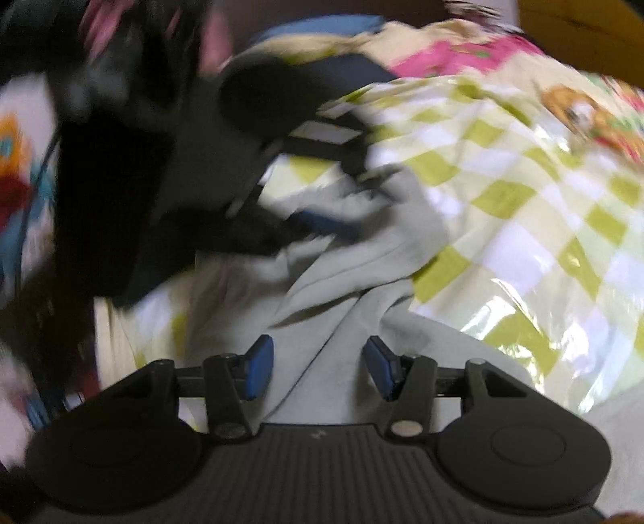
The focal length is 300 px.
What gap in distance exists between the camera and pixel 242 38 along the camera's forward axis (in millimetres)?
644

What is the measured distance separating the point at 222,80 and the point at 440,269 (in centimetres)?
20.0

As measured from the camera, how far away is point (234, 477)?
0.043m

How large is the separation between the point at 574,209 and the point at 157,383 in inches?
14.44

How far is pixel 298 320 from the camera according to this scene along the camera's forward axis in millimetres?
184

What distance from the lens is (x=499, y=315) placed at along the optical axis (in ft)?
0.601

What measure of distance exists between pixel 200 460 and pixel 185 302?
265 millimetres

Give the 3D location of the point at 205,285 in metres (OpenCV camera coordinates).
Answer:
(-0.105, 0.009, 0.262)

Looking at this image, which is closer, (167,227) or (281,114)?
(281,114)

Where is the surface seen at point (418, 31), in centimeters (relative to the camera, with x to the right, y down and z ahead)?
(29.1, -72.3, 64.2)

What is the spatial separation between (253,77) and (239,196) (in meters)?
0.070

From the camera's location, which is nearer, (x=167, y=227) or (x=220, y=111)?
(x=220, y=111)

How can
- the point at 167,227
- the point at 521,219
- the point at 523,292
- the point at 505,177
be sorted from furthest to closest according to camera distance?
the point at 505,177 → the point at 521,219 → the point at 523,292 → the point at 167,227

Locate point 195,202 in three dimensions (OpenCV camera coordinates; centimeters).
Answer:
(-6.7, -3.9, 14.8)

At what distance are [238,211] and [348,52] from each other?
0.706 m

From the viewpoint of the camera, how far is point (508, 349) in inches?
6.64

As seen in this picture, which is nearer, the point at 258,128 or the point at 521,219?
the point at 258,128

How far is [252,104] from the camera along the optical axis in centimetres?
11.6

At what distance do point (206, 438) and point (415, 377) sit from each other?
60mm

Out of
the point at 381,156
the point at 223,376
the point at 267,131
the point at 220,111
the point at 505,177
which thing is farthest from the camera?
the point at 381,156

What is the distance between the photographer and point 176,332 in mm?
262

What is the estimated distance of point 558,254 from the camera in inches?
7.45

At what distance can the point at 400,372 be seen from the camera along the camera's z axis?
0.099 m
